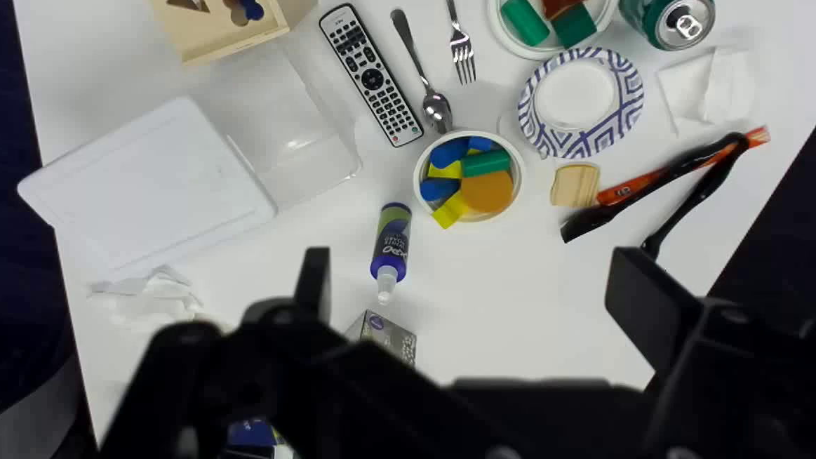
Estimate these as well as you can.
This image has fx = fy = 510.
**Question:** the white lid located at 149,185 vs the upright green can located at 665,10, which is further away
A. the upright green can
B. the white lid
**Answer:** B

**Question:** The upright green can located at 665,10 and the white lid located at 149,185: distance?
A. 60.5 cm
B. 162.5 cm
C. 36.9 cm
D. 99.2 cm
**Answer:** A

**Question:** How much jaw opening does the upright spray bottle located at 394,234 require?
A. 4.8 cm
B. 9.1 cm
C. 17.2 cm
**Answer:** A

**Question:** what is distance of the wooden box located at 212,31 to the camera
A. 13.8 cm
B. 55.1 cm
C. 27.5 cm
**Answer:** B

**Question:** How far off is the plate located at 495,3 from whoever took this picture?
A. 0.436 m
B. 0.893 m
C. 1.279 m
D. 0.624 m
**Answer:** D

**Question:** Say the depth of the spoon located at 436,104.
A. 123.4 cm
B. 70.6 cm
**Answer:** B

